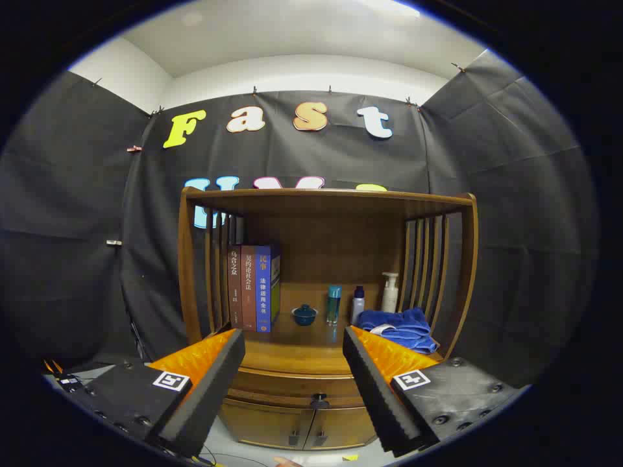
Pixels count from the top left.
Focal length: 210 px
From the viewpoint of this photo, the teal bottle at (333, 303) is 567 millimeters away.
Measured from the camera, the drawer at (296, 384) is 293 millimeters away.
The nearer to the camera, of the folded blue towel at (402, 327) and the white pump bottle at (390, 292), is the folded blue towel.
The point at (429, 349) lies at roughly 332 millimeters from the camera.
The small dark teal lidded cup at (305, 315) sits 538 millimeters from the camera.
